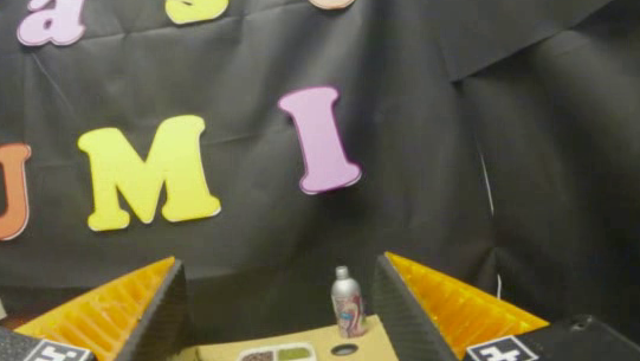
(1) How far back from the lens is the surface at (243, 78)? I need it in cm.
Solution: 96.9 centimetres
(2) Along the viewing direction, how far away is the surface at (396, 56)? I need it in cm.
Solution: 104.6 centimetres
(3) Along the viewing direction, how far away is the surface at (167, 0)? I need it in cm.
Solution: 91.1 centimetres
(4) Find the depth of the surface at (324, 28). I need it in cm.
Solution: 101.1 centimetres
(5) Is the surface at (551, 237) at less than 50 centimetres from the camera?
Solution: No
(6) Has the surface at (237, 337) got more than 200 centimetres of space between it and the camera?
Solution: No
